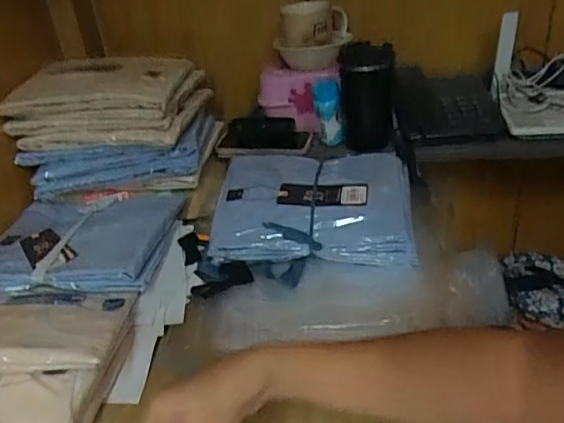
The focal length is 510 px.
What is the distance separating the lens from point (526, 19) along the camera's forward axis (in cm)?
84.3

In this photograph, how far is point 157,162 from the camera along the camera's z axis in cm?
75.6

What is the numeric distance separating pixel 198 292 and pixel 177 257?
7.1 centimetres

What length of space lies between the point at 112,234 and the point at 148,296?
115mm

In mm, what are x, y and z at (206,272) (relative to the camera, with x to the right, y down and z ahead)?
(-101, 81, 673)

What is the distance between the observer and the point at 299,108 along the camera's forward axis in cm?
87.2

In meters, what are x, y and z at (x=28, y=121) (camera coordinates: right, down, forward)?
(-0.378, -0.135, 0.749)

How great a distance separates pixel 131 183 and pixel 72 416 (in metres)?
0.403

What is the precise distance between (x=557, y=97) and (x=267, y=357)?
71.1 centimetres

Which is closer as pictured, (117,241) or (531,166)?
(117,241)

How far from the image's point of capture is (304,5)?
93.4 cm

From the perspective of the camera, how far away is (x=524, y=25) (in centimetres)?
84.7

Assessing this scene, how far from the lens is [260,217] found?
2.210 ft

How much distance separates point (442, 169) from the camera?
2.696ft

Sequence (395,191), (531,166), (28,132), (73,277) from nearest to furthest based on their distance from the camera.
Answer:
(73,277) → (395,191) → (28,132) → (531,166)

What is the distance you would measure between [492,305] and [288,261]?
0.523 metres

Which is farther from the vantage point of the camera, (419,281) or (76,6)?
(76,6)

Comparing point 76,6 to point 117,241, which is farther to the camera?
point 76,6

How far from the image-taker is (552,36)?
35.76 inches

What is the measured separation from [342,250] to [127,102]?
0.361m

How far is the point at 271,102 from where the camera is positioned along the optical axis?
2.995 feet

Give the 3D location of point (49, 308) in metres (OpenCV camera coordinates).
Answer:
(-0.257, 0.107, 0.555)

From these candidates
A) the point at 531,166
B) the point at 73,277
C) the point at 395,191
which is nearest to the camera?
the point at 73,277
